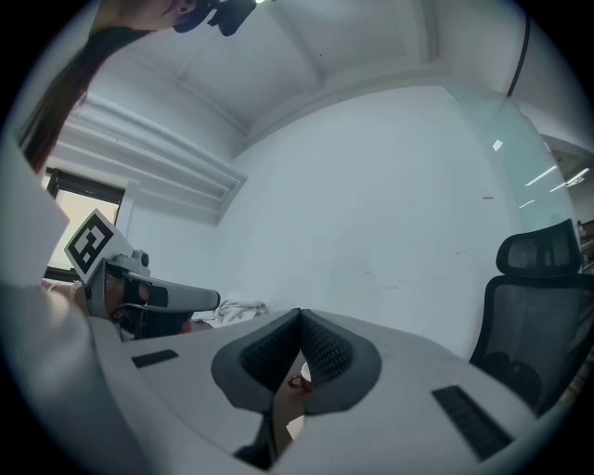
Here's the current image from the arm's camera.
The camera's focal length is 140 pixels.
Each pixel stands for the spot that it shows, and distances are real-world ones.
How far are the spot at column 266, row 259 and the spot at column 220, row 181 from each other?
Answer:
As the crow flies, the spot at column 266, row 259 to the spot at column 220, row 181 is 4.1 feet.
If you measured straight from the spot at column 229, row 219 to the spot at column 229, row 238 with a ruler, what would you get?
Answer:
The spot at column 229, row 219 and the spot at column 229, row 238 sit about 0.8 feet from each other.
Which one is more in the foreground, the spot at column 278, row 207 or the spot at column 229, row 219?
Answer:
Of the spot at column 229, row 219 and the spot at column 278, row 207, the one nearer the lens is the spot at column 278, row 207.
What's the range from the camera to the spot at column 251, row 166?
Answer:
Looking through the camera, the spot at column 251, row 166 is about 5.1 feet away.
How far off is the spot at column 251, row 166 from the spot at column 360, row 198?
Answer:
The estimated distance from the spot at column 251, row 166 to the spot at column 360, row 198 is 4.5 feet.
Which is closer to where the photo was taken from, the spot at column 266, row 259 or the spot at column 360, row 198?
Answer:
Of the two, the spot at column 266, row 259 and the spot at column 360, row 198, the one nearest the camera is the spot at column 360, row 198.
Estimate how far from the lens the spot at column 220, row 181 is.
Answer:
Relative to the camera, the spot at column 220, row 181 sits at a depth of 5.2 feet.
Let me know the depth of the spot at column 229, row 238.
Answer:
The estimated depth of the spot at column 229, row 238 from the camera is 4.9 feet.
